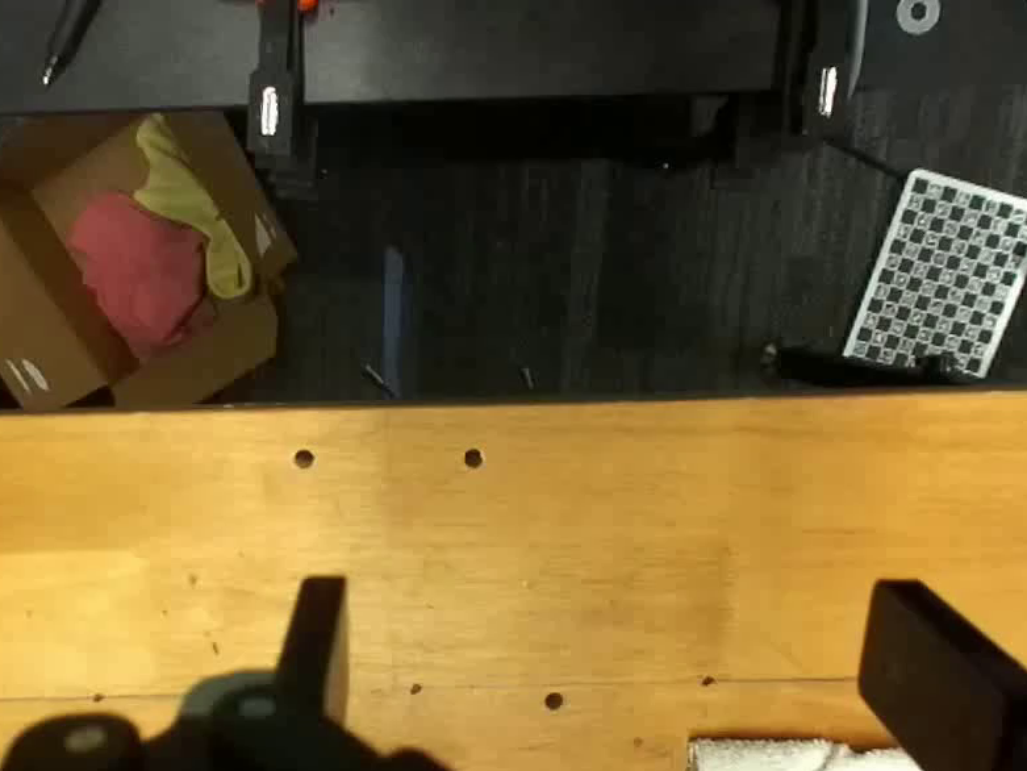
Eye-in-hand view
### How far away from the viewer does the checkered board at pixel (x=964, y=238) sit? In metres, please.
1.26 m

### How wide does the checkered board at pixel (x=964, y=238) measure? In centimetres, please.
19 cm

